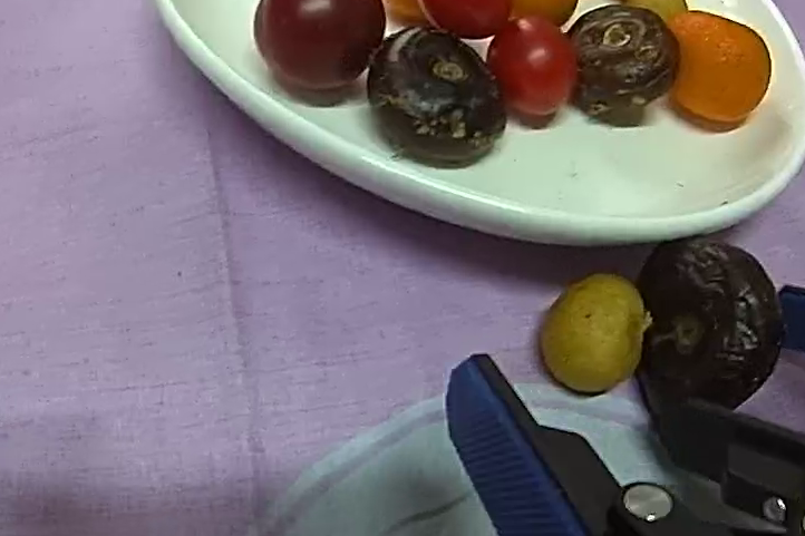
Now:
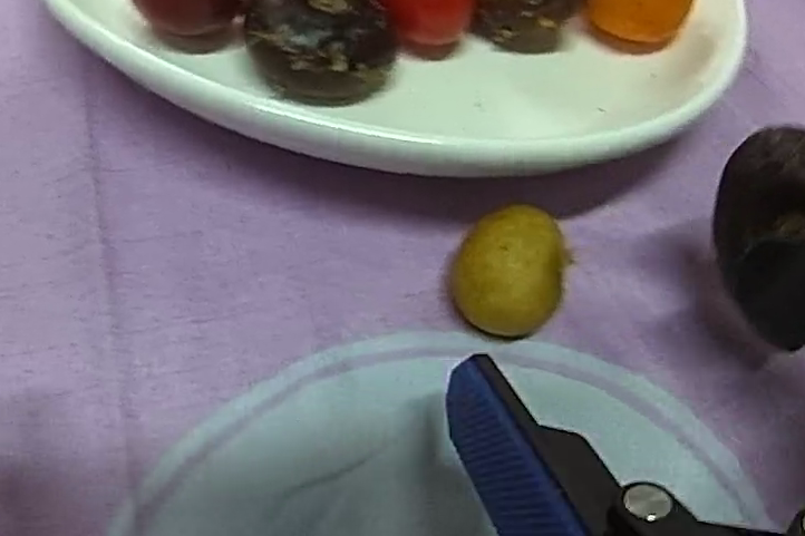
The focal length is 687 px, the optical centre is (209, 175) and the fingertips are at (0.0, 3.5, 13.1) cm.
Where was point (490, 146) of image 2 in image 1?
[585, 220]
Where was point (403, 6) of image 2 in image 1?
[512, 76]
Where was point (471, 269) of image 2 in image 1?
[560, 333]
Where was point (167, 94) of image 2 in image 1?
[298, 146]
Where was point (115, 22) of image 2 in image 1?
[243, 69]
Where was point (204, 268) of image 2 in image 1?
[326, 314]
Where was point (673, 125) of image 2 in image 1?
[748, 207]
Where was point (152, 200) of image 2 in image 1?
[276, 245]
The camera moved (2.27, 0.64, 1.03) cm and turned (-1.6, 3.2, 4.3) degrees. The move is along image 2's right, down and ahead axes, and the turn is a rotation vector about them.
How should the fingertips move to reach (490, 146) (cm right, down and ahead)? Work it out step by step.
Match in image 1: (585, 220)
Lens distortion: too large to triangulate
Depth ≈ 13.2 cm
Right of the camera ≈ 5.7 cm
Down from the camera ≈ -0.6 cm
From the fingertips = (right, down, depth) - fingertips = (5.7, -0.6, 13.2) - (0.0, 3.5, 13.1) = (5.7, -4.1, 0.1) cm
Between the fingers? no
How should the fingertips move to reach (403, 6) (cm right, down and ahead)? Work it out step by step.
Match in image 1: (512, 76)
Lens distortion: too large to triangulate
Depth ≈ 18.2 cm
Right of the camera ≈ 5.4 cm
Down from the camera ≈ -4.7 cm
From the fingertips = (right, down, depth) - fingertips = (5.4, -4.7, 18.2) - (0.0, 3.5, 13.1) = (5.4, -8.2, 5.1) cm
Between the fingers? no
